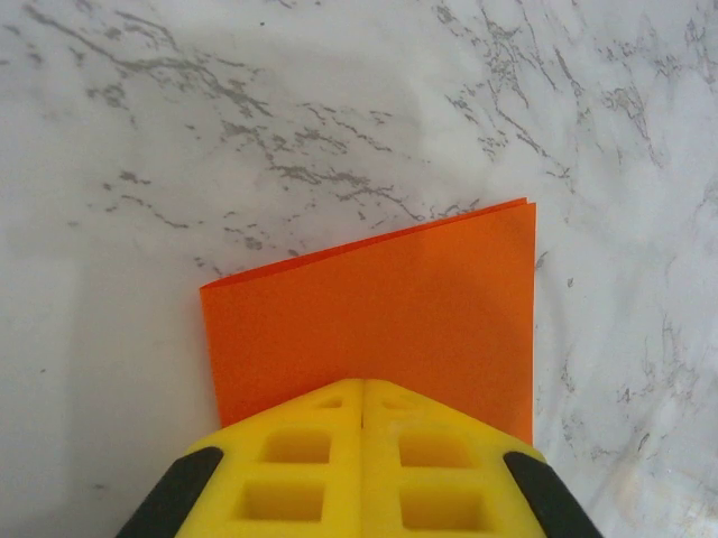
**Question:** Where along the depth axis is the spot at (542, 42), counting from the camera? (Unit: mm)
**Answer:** 123

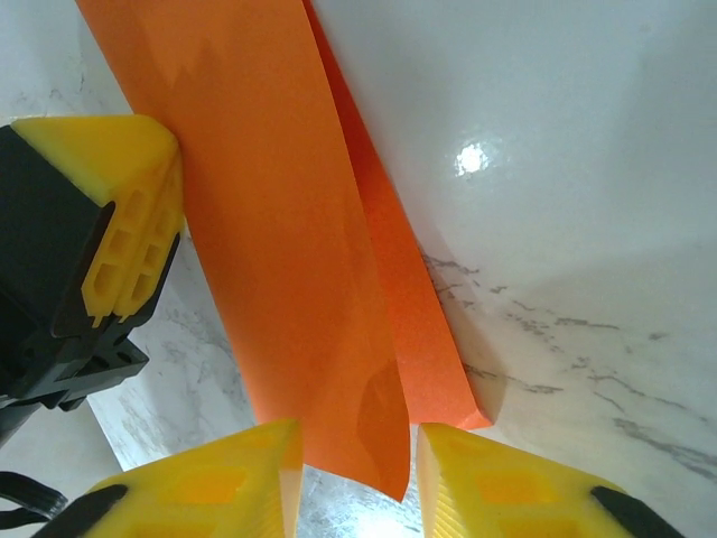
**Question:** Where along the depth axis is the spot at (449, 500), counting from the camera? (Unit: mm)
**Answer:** 63

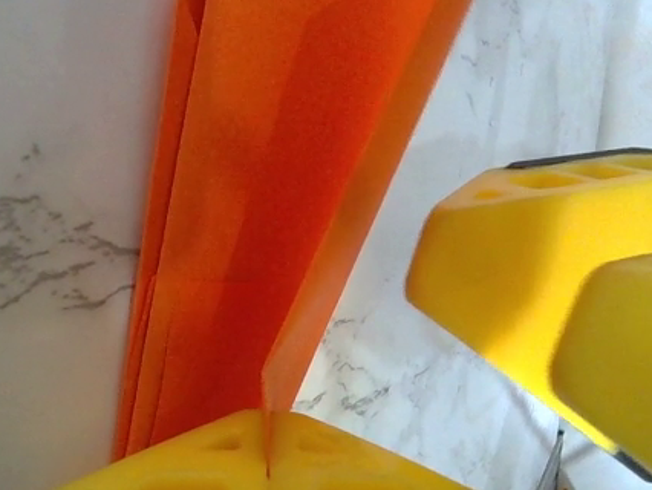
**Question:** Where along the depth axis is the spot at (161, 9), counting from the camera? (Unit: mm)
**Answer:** 73

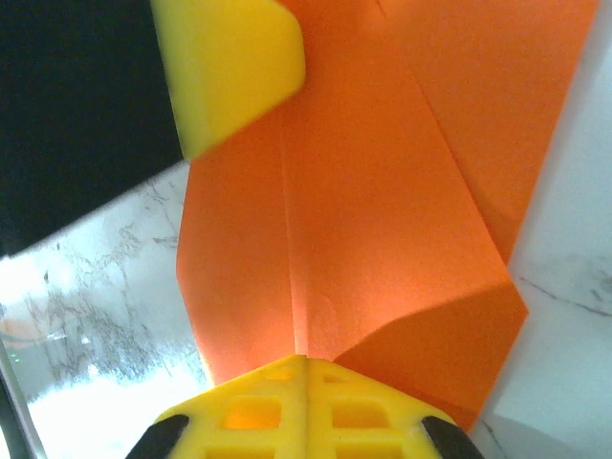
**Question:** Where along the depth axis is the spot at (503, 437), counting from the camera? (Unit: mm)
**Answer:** 68

